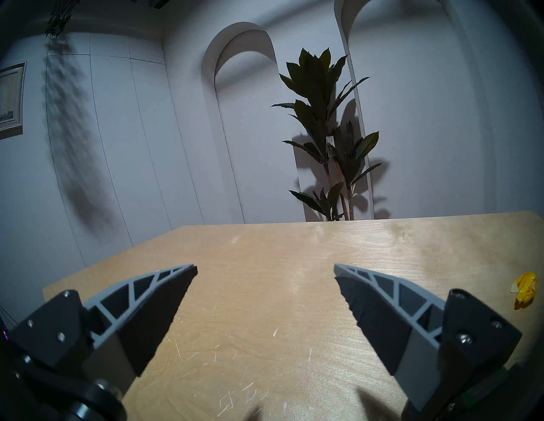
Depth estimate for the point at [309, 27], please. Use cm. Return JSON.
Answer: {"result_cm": 123.7}
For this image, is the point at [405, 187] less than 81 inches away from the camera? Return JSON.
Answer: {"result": true}
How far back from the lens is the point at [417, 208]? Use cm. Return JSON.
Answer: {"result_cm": 138.5}
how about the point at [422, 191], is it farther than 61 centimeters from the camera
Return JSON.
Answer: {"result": true}
